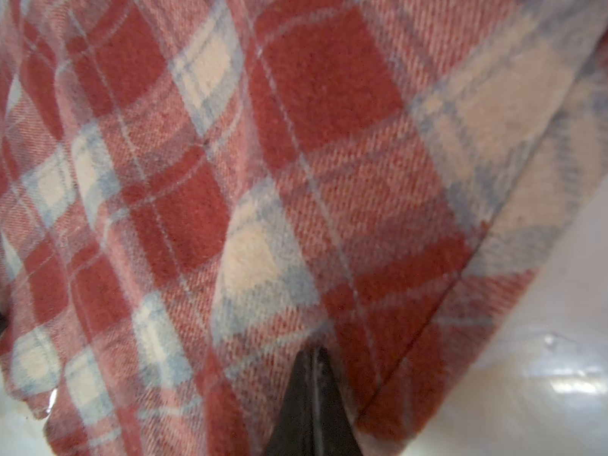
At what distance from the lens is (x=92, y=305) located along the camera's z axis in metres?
0.16

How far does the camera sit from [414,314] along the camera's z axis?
0.08 meters

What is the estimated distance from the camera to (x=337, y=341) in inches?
3.50

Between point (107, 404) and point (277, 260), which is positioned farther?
point (107, 404)

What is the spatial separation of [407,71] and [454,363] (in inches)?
3.36

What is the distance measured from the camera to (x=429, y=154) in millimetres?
75

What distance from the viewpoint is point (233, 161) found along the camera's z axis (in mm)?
114

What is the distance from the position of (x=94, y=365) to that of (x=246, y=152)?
16.5 cm

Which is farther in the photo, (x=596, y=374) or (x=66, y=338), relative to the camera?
(x=66, y=338)

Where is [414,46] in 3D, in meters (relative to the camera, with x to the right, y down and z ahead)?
(0.033, -0.050, 0.073)

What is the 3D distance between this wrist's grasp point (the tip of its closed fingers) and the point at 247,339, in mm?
24

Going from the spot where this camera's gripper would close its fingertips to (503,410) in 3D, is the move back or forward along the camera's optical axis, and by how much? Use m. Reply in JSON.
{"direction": "back", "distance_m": 0.019}

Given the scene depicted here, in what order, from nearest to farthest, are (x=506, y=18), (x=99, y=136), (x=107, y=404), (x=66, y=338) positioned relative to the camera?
1. (x=506, y=18)
2. (x=99, y=136)
3. (x=107, y=404)
4. (x=66, y=338)

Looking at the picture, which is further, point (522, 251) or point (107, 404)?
point (107, 404)

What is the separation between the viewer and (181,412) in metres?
0.13

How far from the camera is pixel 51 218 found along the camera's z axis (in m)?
0.18

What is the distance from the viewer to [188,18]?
119 millimetres

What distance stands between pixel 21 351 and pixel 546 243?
1.116 feet

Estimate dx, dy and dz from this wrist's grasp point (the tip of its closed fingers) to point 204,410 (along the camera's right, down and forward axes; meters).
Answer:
(-0.045, 0.028, 0.021)

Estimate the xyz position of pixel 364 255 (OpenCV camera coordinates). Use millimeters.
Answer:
(20, 8, 85)

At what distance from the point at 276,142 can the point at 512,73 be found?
0.07 meters

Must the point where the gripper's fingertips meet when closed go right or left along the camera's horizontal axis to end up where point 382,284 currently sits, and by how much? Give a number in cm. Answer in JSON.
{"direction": "right", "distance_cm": 2.4}

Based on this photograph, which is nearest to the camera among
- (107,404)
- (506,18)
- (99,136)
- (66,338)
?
(506,18)

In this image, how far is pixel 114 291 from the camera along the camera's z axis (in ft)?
0.50

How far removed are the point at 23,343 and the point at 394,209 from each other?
0.982 feet

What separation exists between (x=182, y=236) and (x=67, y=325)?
0.13 meters

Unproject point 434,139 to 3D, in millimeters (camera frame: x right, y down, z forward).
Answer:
(39, -25, 74)
